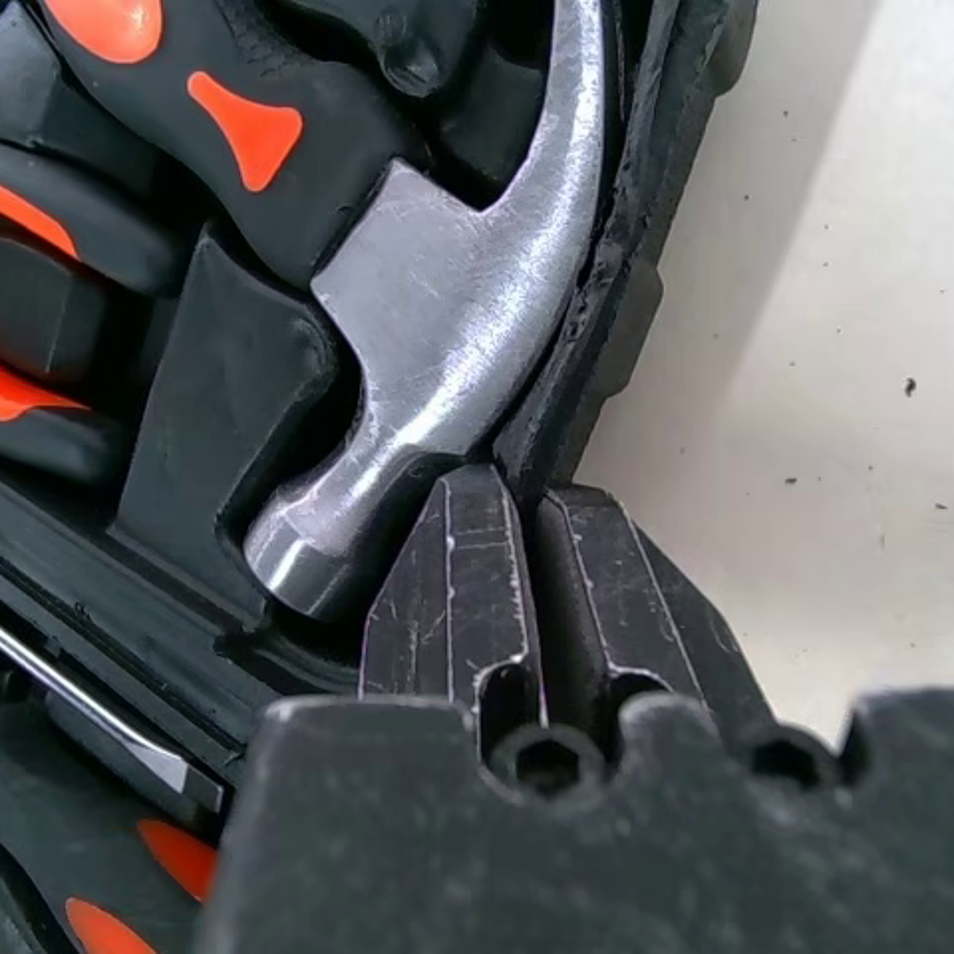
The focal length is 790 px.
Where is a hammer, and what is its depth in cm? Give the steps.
Position in the image: (434, 338)
Endpoints: (253, 571), (606, 59)
Apparent span = √((606 − 253)² + (571 − 59)²) = 622 px
Physical span ≈ 8.1 cm
Distance from the camera = focal length × physical span / apparent span = 790 × 8.1 / 622 = 10.3 cm
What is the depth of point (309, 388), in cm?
11.1
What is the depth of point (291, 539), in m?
0.11
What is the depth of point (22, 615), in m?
0.14
